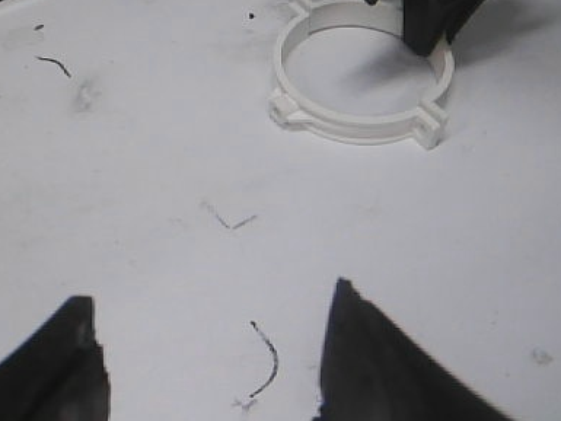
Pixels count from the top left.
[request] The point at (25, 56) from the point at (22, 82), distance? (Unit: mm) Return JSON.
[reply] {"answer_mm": 27}
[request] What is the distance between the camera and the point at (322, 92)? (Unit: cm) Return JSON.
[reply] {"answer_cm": 49.0}
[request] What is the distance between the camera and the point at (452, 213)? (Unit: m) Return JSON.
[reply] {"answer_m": 0.435}
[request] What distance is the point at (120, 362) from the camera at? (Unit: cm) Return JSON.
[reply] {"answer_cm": 36.8}
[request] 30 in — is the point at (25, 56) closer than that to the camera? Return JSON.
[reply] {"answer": true}
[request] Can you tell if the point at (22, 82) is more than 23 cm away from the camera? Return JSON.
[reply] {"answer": true}
